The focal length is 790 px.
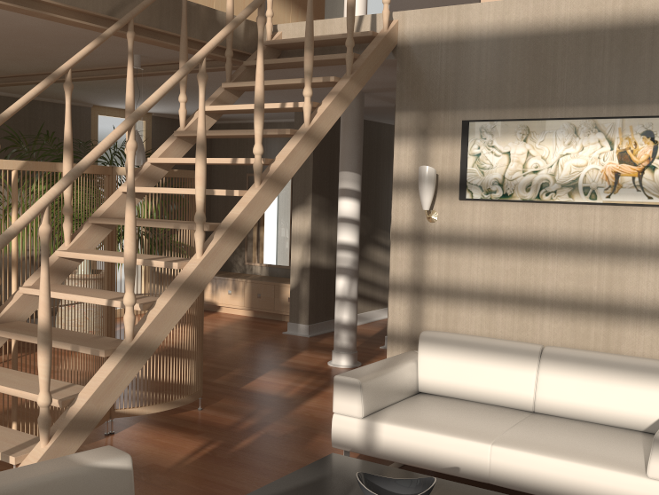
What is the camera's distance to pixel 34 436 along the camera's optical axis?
10.5ft

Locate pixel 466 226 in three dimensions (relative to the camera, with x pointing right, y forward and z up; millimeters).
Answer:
(847, 4859, 129)

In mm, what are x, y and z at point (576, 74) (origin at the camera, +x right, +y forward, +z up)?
(1408, 4446, 982)

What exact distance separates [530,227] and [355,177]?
95.9 inches

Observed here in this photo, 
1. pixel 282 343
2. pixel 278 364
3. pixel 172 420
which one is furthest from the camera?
pixel 282 343

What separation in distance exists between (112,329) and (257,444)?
1.13 metres

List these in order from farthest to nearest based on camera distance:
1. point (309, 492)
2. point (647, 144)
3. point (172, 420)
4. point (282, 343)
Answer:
point (282, 343) > point (172, 420) > point (647, 144) > point (309, 492)

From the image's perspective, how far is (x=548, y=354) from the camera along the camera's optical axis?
13.7 ft

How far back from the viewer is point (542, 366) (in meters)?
4.15

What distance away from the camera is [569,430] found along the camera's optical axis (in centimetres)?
382

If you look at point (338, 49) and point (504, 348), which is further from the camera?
point (338, 49)

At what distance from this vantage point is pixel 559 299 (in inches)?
179

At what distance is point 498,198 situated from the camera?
15.5ft

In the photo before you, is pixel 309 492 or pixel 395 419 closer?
pixel 309 492

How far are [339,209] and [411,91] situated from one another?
202 centimetres

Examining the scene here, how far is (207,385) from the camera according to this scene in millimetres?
6140

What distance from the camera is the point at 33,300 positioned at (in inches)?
157

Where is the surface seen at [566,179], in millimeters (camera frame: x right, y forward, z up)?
(1361, 4489, 390)

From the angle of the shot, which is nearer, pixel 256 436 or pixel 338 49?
pixel 256 436

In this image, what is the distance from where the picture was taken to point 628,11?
4279 millimetres

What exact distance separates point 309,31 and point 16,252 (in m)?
1.93

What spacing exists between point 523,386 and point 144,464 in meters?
2.12

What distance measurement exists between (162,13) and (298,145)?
134 cm
